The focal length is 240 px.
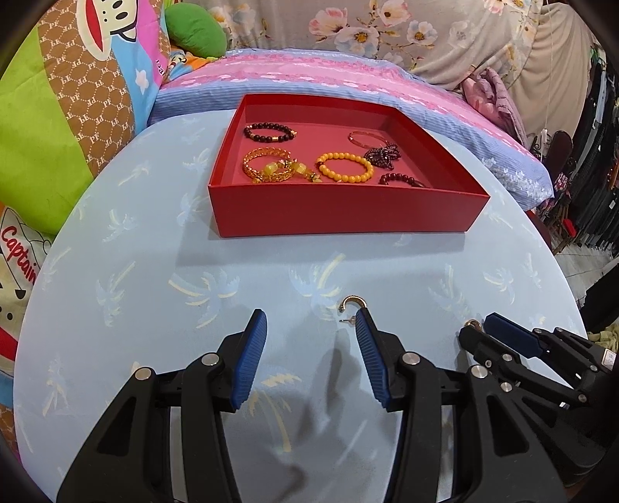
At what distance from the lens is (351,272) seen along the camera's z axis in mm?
168

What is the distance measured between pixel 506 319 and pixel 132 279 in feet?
0.907

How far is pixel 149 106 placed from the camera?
0.330 metres

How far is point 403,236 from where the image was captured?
7.73 inches

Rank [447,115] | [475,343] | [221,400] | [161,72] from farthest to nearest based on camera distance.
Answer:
[447,115] → [161,72] → [475,343] → [221,400]

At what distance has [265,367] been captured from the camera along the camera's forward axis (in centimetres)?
12.1

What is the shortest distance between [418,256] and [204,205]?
0.191 metres

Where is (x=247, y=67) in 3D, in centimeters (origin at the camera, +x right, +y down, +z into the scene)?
(-17.8, -52.8, 51.4)

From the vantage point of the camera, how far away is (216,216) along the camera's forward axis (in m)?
0.155

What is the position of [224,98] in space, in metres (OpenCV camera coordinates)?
(-0.168, -0.304, 0.381)

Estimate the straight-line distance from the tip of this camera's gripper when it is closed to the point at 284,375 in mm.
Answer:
39

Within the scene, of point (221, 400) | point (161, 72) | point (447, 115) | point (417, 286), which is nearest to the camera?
point (221, 400)

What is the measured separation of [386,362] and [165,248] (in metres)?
0.170

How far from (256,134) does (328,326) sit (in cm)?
26.5

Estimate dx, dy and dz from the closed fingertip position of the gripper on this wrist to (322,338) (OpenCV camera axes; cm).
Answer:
(0.8, 1.7, 0.5)

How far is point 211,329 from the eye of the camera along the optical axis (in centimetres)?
13.0

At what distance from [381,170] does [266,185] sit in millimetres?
175

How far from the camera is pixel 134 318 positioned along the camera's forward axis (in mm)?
124

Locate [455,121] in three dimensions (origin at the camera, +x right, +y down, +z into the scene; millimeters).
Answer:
(359, -320, 442)

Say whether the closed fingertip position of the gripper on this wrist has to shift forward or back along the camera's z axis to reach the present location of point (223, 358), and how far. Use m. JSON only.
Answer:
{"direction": "back", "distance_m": 0.051}

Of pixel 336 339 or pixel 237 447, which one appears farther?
pixel 336 339

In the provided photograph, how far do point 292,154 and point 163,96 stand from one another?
369mm

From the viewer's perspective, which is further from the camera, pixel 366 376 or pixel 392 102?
pixel 392 102

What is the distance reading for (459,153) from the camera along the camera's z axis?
36.1 centimetres

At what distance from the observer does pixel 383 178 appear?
9.43 inches

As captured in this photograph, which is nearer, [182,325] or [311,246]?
[182,325]

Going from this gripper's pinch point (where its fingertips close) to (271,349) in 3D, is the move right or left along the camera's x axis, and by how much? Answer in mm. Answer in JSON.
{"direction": "left", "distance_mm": 22}
